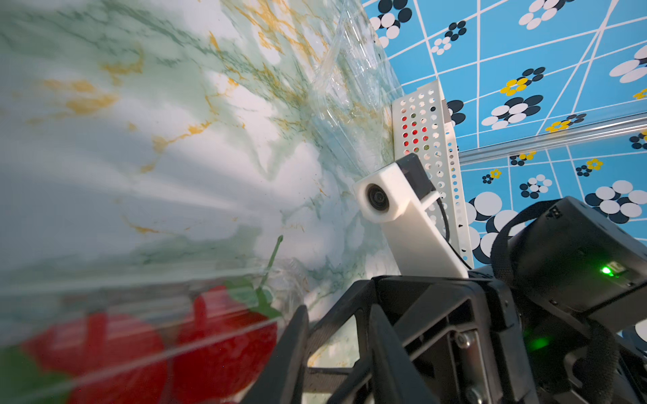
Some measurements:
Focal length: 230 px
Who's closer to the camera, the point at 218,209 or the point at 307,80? The point at 218,209
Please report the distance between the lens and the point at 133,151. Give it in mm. About 94 mm
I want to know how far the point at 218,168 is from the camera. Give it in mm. About 124 mm
